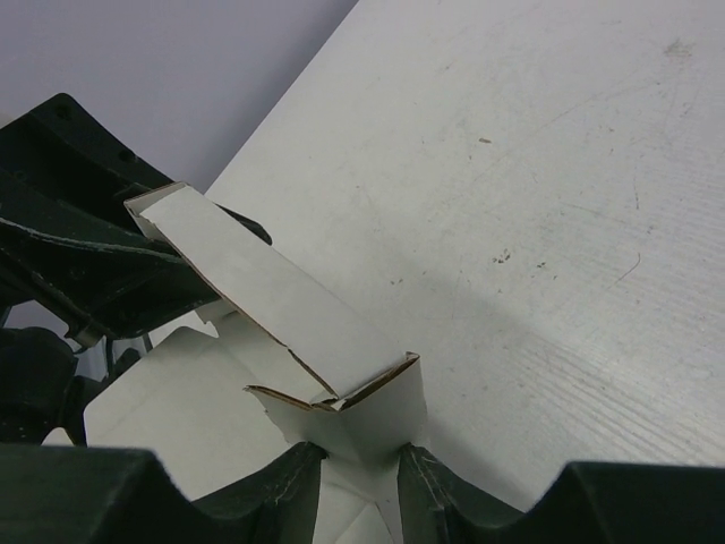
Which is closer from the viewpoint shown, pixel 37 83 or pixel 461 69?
pixel 461 69

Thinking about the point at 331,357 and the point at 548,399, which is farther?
the point at 548,399

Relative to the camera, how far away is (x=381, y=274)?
0.330 m

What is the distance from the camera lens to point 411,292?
0.993 ft

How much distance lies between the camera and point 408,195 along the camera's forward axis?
35.5 cm

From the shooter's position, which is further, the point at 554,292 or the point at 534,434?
the point at 554,292

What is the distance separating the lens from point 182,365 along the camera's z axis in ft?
0.685

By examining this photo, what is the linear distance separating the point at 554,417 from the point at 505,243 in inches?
4.31

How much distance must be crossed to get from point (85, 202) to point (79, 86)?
18.03 inches

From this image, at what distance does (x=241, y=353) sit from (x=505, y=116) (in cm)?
25.9

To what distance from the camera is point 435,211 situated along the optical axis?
1.075 feet

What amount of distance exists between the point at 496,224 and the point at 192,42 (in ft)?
1.732

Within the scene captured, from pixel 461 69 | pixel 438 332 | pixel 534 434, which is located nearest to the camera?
pixel 534 434

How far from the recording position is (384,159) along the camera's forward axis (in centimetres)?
40.0

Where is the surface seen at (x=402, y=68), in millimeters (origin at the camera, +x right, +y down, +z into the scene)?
(44, -210, 462)

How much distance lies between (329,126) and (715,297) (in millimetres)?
395

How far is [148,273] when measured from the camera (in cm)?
18.7

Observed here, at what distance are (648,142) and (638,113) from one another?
25 millimetres

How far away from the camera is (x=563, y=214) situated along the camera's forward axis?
0.861 feet

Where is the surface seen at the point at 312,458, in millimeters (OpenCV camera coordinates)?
(-12, 47, 110)

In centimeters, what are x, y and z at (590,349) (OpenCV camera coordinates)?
(11.3, 3.9, 21.6)

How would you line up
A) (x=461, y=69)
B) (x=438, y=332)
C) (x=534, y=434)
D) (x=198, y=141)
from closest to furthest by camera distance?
(x=534, y=434), (x=438, y=332), (x=461, y=69), (x=198, y=141)

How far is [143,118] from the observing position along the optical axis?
0.607 metres
